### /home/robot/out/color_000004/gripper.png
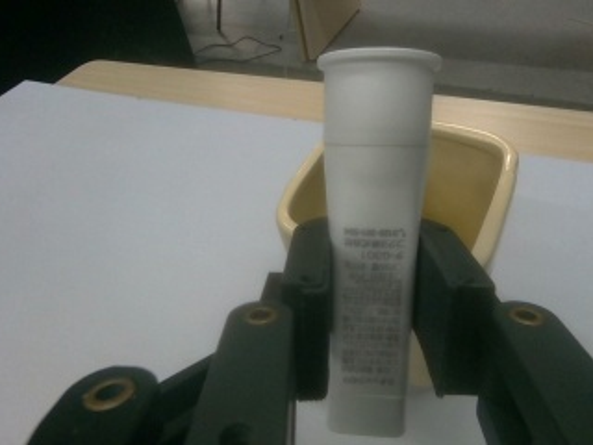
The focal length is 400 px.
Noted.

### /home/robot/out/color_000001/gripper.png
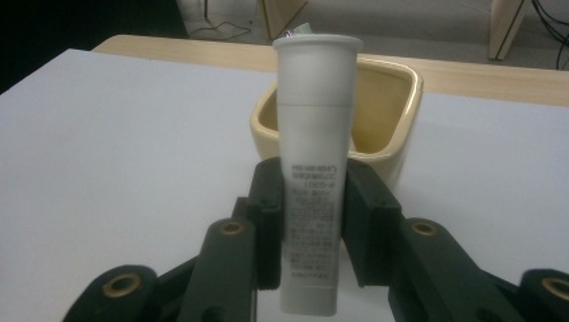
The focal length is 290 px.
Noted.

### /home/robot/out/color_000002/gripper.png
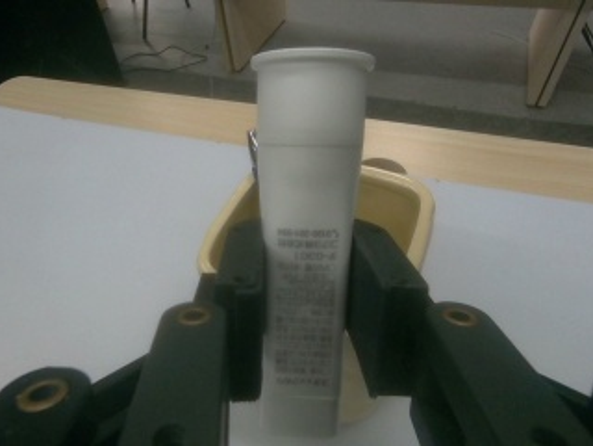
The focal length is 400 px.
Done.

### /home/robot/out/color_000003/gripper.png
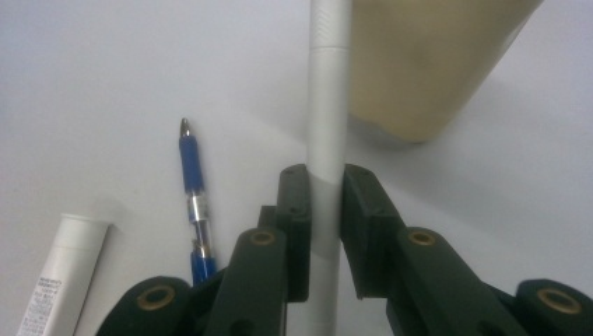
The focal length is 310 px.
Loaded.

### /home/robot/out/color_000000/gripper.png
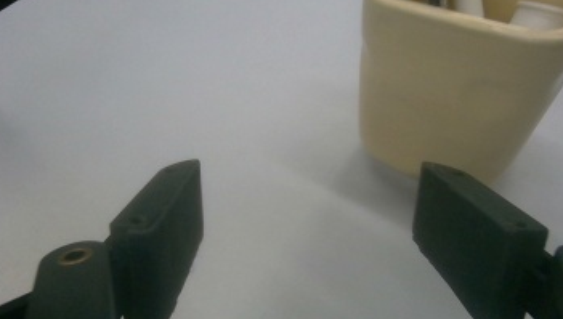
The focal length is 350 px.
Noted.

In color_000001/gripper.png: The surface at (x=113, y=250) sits 25.0 cm from the camera.
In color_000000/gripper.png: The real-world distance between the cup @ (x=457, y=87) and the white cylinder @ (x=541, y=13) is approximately 7.3 cm.
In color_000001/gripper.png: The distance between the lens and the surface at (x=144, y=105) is 37.9 cm.
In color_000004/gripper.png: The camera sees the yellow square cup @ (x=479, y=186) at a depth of 18.1 cm.
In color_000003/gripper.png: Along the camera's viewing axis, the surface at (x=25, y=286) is 19.0 cm out.
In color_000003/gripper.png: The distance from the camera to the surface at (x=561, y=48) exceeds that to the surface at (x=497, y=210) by 3.1 cm.
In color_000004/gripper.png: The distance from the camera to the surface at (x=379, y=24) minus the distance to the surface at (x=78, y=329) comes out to 159.2 cm.
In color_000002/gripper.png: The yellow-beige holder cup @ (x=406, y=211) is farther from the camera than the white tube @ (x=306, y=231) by 10.2 cm.
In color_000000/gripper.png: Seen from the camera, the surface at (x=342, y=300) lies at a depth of 18.0 cm.
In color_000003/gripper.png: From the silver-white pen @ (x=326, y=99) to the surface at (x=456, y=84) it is 7.0 cm.
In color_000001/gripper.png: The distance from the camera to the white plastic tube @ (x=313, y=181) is 8.5 cm.
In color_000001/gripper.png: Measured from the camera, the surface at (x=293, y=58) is 7.9 cm away.
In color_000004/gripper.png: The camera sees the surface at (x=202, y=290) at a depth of 28.2 cm.
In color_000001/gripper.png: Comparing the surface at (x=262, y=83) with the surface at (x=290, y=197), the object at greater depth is the surface at (x=262, y=83).
